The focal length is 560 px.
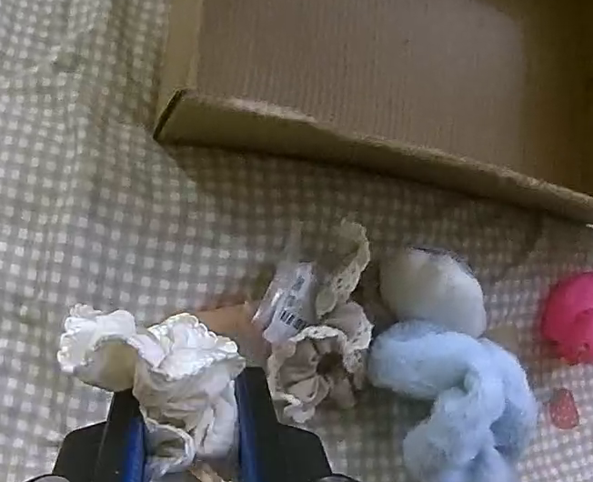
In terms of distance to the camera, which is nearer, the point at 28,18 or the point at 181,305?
the point at 181,305

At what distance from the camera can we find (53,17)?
0.245m

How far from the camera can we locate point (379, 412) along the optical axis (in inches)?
9.08

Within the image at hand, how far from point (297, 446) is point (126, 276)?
5.19 inches

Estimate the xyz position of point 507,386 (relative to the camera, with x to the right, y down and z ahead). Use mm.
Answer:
(87, 58, 210)

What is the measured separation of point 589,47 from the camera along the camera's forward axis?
1.104 feet

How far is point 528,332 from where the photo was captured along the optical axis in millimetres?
270

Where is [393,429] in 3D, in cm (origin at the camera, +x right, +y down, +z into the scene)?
(4.4, 8.0, 23.0)

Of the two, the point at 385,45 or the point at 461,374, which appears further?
the point at 385,45

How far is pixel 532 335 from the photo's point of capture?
0.887ft

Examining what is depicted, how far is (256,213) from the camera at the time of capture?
23.2 cm

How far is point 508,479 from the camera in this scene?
20.1cm

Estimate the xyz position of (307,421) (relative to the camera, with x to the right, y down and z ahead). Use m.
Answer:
(0.006, 0.072, 0.216)

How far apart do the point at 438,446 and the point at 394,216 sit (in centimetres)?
10.9

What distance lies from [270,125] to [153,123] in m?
0.083

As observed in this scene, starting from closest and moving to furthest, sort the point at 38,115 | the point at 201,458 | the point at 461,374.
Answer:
1. the point at 201,458
2. the point at 461,374
3. the point at 38,115

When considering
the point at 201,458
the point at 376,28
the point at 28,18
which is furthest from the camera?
the point at 376,28

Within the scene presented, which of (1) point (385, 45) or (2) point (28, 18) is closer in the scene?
(2) point (28, 18)

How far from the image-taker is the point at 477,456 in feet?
0.648

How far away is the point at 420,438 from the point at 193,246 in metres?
0.115

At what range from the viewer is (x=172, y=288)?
0.693ft

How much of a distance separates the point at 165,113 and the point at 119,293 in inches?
2.74
